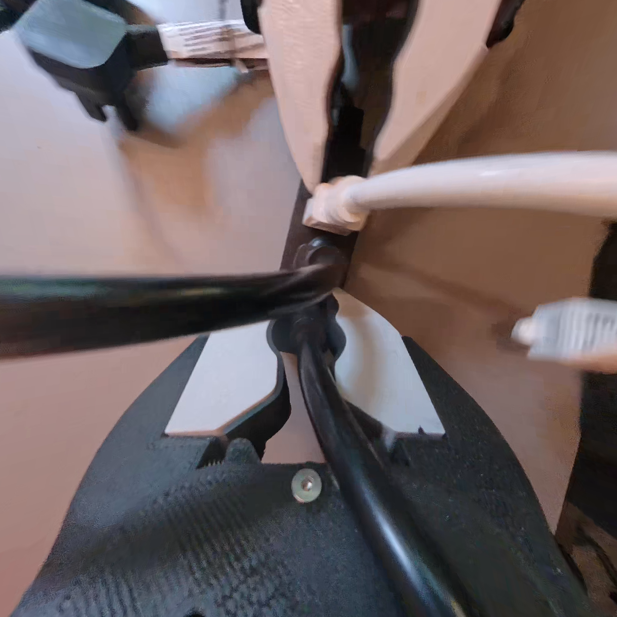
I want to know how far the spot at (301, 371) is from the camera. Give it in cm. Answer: 6.9 centimeters, roughly.
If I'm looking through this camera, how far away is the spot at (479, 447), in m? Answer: Its depth is about 0.060 meters.
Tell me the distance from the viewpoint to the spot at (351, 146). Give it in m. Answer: Approximately 0.128 meters.
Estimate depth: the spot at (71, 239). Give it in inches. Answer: Somewhere near 6.0 inches.
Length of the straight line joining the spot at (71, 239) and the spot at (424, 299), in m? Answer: Straight line: 0.224 meters.
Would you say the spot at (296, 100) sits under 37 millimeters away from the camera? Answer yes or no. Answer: No
